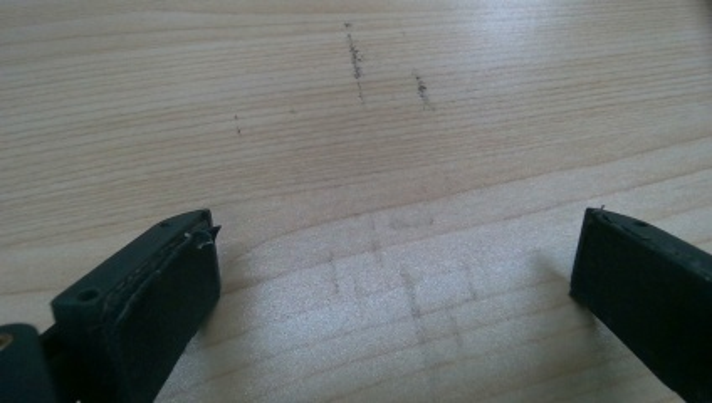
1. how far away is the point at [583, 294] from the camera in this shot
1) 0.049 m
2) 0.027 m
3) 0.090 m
3
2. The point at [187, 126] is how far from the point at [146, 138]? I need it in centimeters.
1.3 cm
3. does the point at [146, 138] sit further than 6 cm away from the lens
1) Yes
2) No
1
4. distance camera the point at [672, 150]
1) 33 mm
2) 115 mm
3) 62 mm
2
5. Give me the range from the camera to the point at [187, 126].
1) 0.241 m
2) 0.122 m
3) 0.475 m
2
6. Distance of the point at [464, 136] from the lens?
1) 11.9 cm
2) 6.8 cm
1
